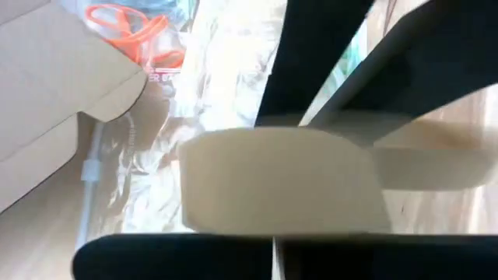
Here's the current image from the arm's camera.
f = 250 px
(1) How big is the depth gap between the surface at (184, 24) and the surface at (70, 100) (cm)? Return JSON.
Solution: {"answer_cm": 7.2}
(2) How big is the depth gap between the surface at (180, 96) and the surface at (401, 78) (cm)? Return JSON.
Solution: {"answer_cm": 15.9}
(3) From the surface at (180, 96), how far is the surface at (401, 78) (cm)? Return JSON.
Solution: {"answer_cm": 18.7}
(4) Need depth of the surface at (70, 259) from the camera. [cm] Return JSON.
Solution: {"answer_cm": 16.6}
